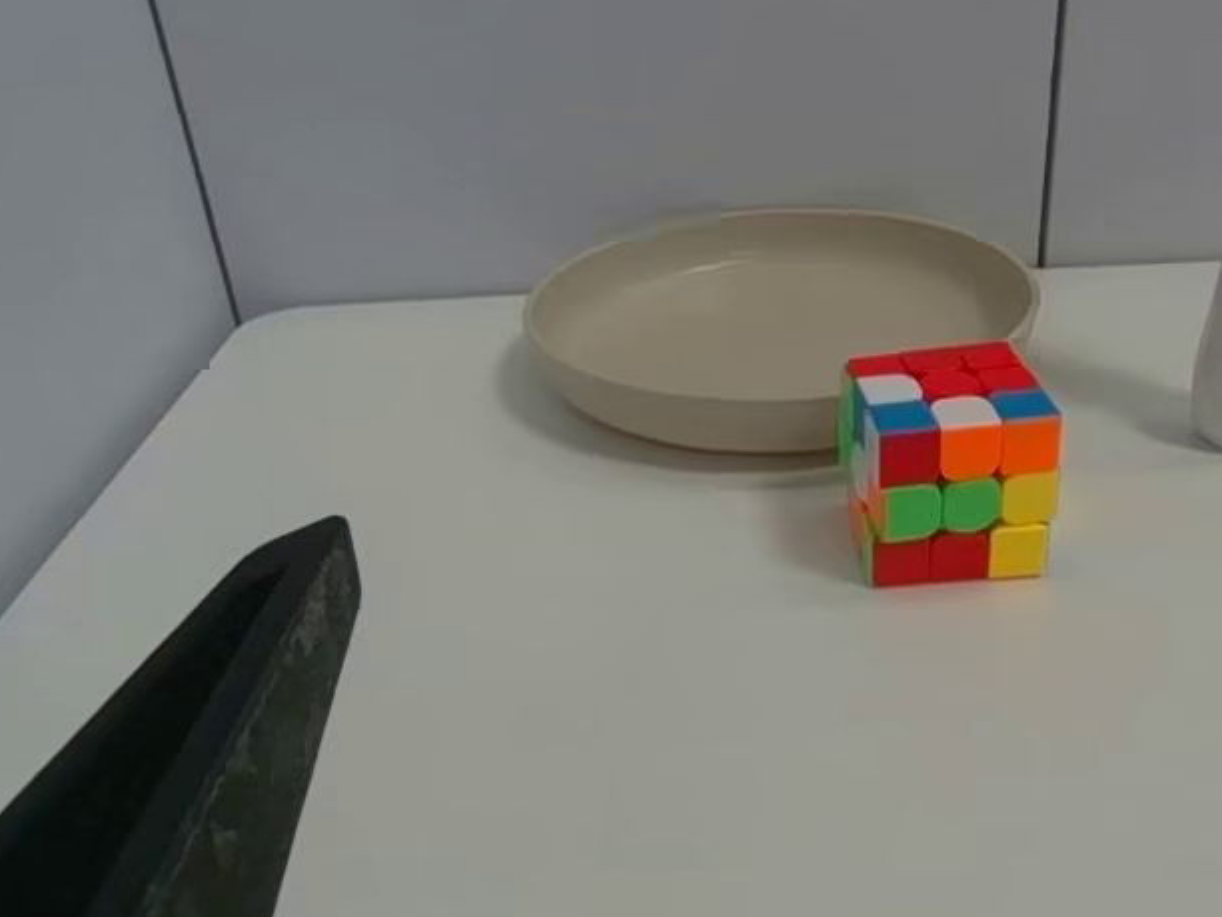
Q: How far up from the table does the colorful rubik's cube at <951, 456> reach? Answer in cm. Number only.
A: 5.8
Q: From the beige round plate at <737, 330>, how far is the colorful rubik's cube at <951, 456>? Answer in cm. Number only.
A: 21.7
